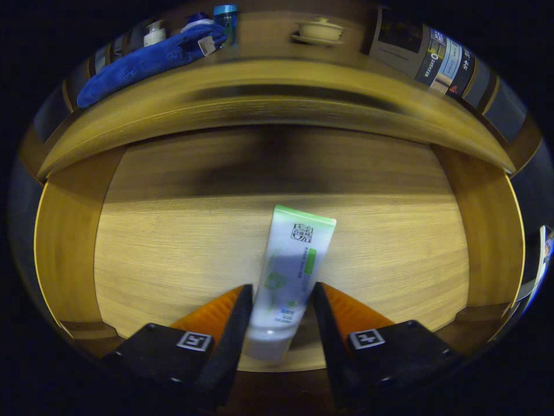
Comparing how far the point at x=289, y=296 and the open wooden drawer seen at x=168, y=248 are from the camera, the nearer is the point at x=289, y=296.
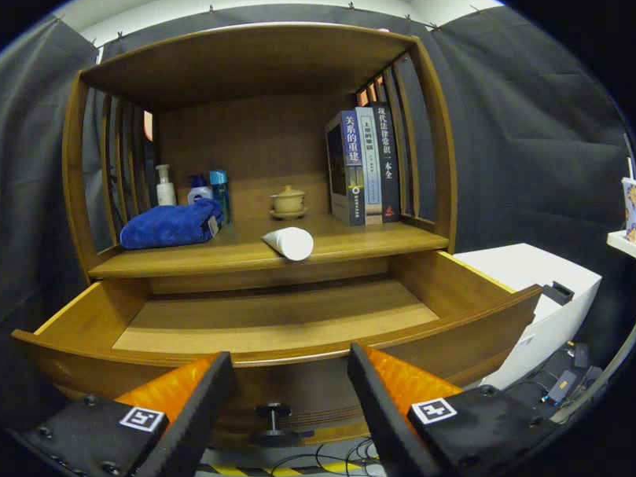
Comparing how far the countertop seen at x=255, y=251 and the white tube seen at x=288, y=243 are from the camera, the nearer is the white tube.
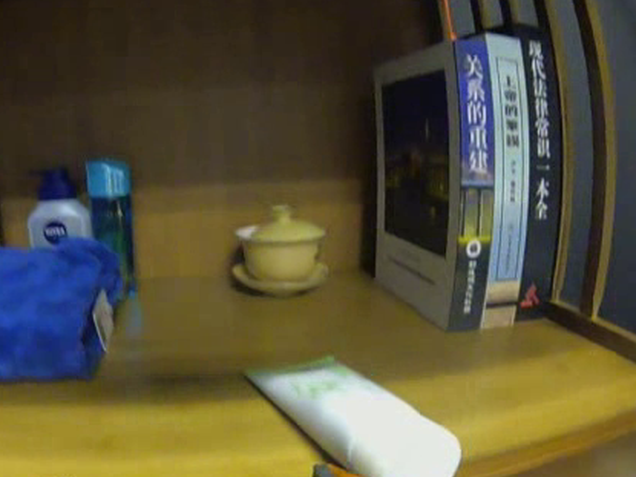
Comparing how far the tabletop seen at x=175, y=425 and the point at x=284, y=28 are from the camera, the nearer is the tabletop seen at x=175, y=425.
